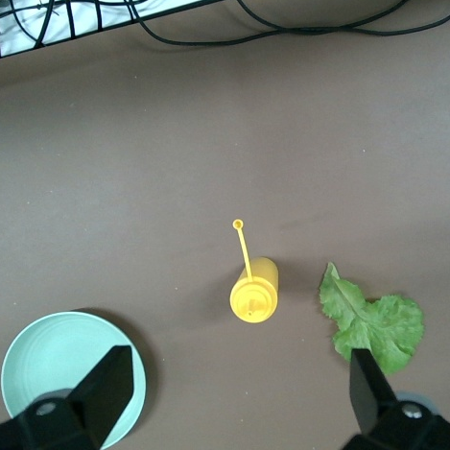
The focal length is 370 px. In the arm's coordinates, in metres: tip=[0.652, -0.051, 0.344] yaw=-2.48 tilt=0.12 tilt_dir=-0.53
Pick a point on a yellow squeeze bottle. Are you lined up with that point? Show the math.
Yellow squeeze bottle: pixel (253, 292)
Where the gripper would land: (266, 276)
Offset right in the picture ≈ -0.010 m
Offset up in the picture ≈ -0.010 m
Picture right, in the arm's axes = (cos(yaw), sin(yaw)) = (cos(-2.48), sin(-2.48)) = (-0.789, -0.614)
Picture up, in the arm's axes = (-sin(yaw), cos(yaw)) = (0.614, -0.789)
Move = offset right · picture right + offset up · picture up = -0.010 · (-0.789, -0.614) + (-0.010) · (0.614, -0.789) = (0.002, 0.014) m
Target = tip + move = (0.652, -0.051) + (0.002, 0.014) = (0.654, -0.037) m
Length of the move = √(0.002² + 0.014²) = 0.014 m
Lined up (within 0.02 m)? 0.014 < 0.02, so yes
